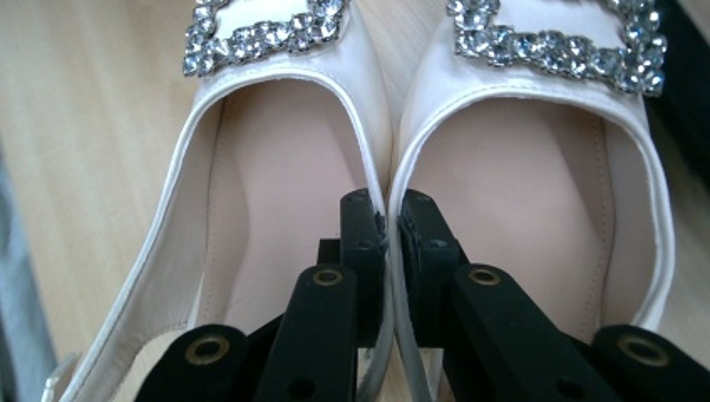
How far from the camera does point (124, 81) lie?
230 millimetres

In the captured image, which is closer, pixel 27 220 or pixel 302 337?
pixel 302 337

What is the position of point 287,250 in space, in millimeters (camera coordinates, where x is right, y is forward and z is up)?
(-33, 182, -25)

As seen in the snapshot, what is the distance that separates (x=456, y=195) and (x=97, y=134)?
221mm

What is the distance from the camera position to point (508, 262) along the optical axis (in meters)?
0.165

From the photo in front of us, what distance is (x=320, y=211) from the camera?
17.7 centimetres

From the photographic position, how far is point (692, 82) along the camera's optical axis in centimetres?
17.0

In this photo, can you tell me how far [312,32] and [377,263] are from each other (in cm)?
8.1

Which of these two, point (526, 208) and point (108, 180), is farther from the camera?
point (108, 180)

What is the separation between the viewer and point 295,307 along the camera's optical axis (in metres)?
0.063

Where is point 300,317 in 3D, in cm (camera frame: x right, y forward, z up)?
(-0.9, 6.1, -2.0)

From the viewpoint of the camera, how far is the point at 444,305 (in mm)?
79

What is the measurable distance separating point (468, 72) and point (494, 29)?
0.58 inches

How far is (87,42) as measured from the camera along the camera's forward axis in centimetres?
23.8

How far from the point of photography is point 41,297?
0.221 meters

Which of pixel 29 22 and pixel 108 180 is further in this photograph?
pixel 29 22

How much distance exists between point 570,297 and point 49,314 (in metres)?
0.288

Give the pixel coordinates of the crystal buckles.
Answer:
(258, 29)
